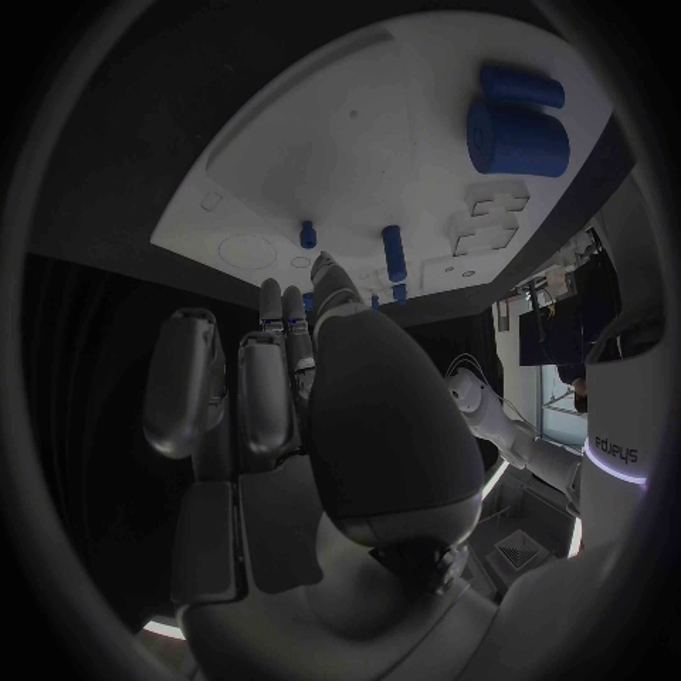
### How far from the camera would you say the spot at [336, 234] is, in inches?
~6.0 inches

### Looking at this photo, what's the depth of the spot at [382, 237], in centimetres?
~16.2 centimetres

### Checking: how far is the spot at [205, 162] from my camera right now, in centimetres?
~7.9 centimetres

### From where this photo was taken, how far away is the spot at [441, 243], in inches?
~7.6 inches

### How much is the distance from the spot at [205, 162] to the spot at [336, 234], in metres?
~0.109 metres

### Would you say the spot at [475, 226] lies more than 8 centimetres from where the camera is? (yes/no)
yes

